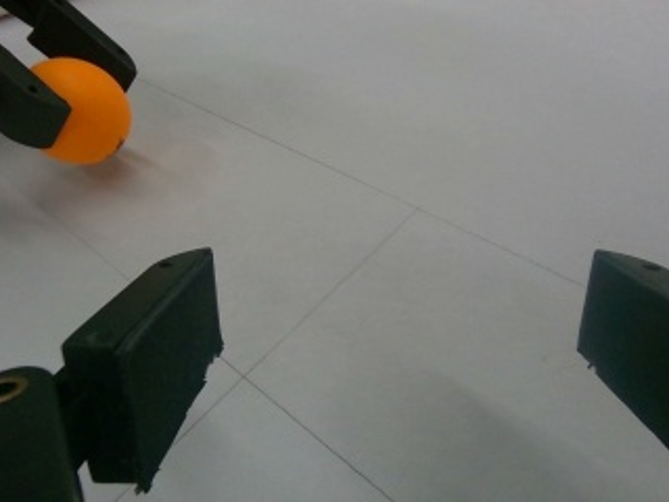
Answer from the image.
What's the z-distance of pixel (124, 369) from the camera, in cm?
6.4 centimeters
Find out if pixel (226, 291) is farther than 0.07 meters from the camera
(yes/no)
yes
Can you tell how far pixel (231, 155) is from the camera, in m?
0.214 meters
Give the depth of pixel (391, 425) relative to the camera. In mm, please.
123 millimeters
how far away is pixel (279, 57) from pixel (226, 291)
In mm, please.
183 millimeters
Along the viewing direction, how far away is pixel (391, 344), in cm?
14.0 centimeters
